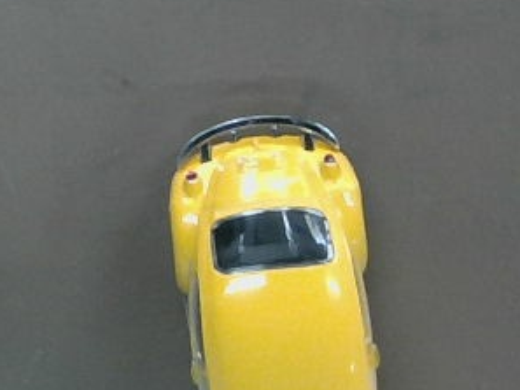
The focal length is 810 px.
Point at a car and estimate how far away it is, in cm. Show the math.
Position in the image: (267, 198)
Endpoints: (192, 358), (371, 338)
Size in pixels = √((371 − 192)² + (358 − 338)²) = 180 px
Physical size ≈ 4.3 cm
Distance = focal length × physical size / size in pixels = 810 × 4.3 / 180 = 19.4 cm
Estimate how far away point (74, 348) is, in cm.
22.7
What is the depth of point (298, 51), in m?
0.214
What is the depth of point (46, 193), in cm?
22.4
